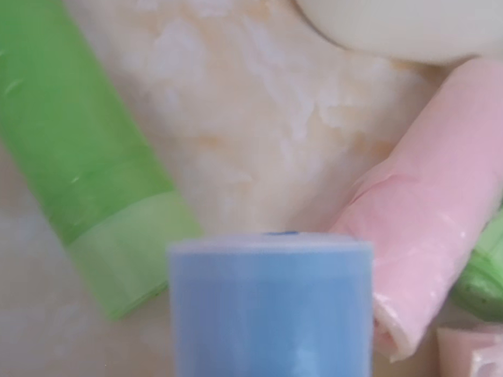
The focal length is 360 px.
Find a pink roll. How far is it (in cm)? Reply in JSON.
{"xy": [427, 199], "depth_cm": 14.5}
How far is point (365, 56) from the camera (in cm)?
19.8
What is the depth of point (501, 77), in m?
0.17
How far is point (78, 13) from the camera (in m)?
0.16
